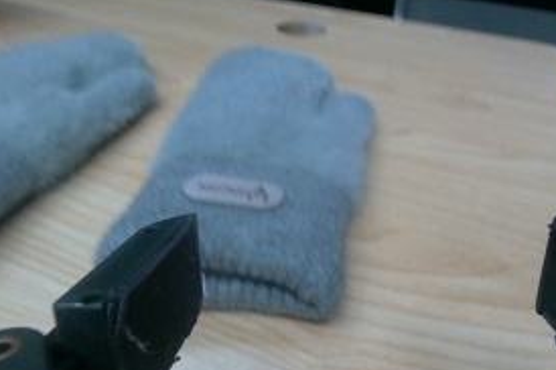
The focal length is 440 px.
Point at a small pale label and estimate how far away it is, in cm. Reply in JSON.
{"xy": [224, 190], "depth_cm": 16.2}
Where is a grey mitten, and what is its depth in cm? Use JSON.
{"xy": [258, 165], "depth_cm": 18.0}
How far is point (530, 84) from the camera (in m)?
0.350
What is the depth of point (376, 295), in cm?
16.8
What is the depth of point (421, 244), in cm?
19.2
